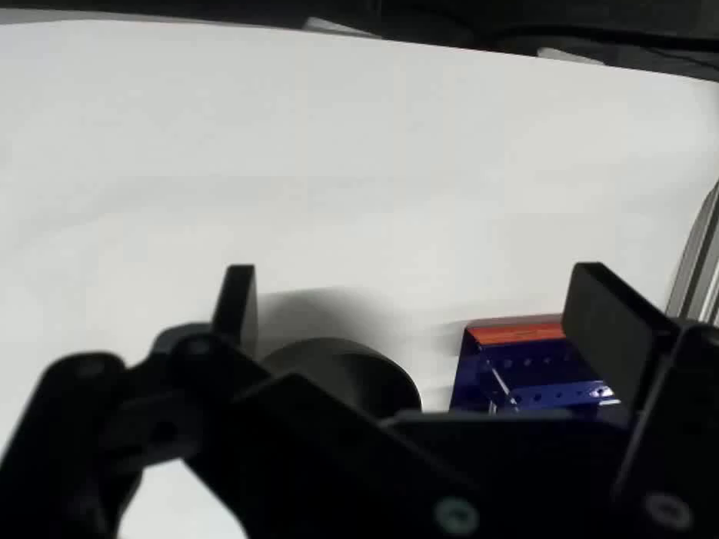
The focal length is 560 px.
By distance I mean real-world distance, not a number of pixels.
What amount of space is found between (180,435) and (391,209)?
38.5cm

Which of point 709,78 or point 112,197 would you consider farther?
point 709,78

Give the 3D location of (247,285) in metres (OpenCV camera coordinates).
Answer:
(-0.027, 0.004, 0.137)

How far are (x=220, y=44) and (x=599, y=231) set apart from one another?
37.4 cm

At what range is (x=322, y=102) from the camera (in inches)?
16.81

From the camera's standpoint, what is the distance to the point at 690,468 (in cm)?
7.7

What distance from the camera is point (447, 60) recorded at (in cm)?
44.7

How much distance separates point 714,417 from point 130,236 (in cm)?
40.1

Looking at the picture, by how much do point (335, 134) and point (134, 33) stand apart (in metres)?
0.158

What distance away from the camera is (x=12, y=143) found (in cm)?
37.0

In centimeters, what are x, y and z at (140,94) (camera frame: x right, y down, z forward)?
(-15.4, -12.3, 38.6)

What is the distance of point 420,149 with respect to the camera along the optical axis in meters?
0.463

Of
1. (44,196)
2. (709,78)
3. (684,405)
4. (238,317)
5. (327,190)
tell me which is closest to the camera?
(684,405)

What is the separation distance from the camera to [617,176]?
52.7cm

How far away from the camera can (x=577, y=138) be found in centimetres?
50.3

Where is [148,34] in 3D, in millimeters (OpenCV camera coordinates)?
(-144, -160, 376)

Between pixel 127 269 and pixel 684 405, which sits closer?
pixel 684 405

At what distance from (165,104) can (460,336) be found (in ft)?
1.076

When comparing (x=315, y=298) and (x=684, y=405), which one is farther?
(x=315, y=298)

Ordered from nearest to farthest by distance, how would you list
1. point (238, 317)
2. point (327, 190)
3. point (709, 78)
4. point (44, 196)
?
point (238, 317) < point (44, 196) < point (327, 190) < point (709, 78)

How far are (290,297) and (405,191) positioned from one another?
131mm

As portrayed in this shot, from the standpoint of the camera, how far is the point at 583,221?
533mm

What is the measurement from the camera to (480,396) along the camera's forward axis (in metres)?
0.547
